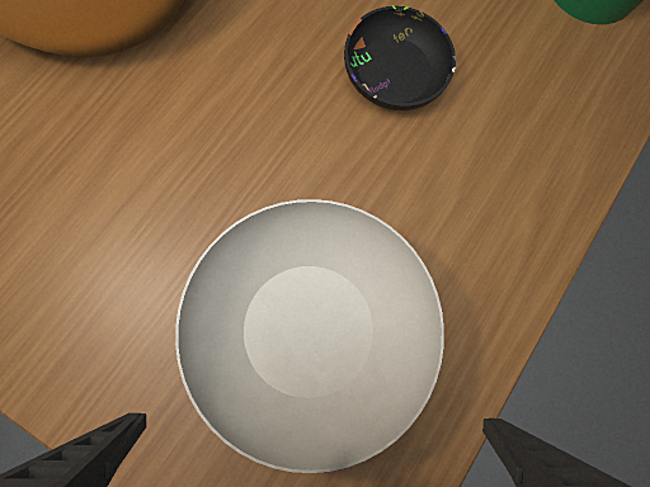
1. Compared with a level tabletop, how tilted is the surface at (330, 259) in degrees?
48
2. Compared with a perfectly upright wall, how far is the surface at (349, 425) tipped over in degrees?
33
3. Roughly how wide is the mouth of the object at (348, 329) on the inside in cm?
13.2
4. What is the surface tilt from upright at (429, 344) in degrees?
19
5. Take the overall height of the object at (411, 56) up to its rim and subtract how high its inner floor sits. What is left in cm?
1.7
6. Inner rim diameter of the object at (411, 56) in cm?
7.1
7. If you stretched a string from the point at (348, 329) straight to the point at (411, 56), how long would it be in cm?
19.8
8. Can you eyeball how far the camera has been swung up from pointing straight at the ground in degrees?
13
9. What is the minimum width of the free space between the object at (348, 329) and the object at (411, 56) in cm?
9.1
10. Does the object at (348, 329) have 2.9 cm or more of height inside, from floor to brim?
yes
